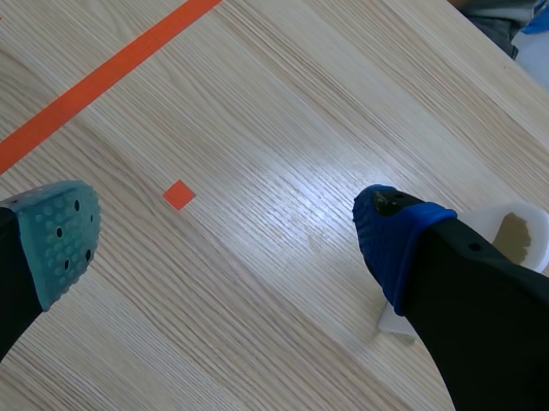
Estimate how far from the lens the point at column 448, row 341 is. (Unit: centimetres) The camera is 9.1 cm from the point at column 448, row 341.
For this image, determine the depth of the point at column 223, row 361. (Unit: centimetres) Roughly 31.2 cm.
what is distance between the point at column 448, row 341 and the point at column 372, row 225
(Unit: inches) Estimated: 1.5 in.
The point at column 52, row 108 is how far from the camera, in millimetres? Maybe 316 mm.
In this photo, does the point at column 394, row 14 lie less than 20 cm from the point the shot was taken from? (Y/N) N.
